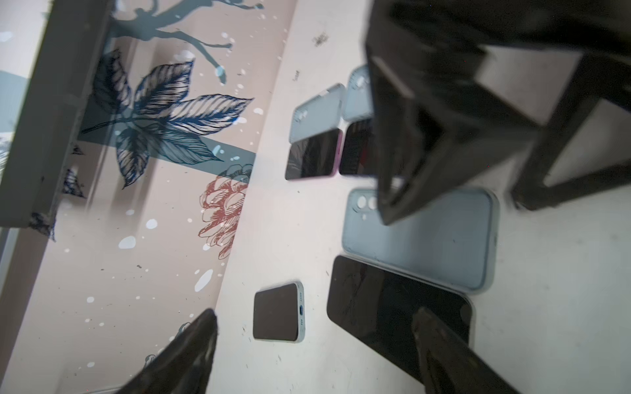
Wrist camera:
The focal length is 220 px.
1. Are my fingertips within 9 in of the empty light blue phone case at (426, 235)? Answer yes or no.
Yes.
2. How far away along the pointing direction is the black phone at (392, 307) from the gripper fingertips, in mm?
75
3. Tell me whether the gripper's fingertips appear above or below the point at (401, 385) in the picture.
Above.
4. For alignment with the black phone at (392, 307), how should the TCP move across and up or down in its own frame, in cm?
right by 7.2 / down by 9.2
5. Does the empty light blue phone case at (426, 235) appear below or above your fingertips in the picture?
Above.
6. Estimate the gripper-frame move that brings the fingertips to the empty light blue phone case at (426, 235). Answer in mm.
right by 102 / down by 35 / forward by 101
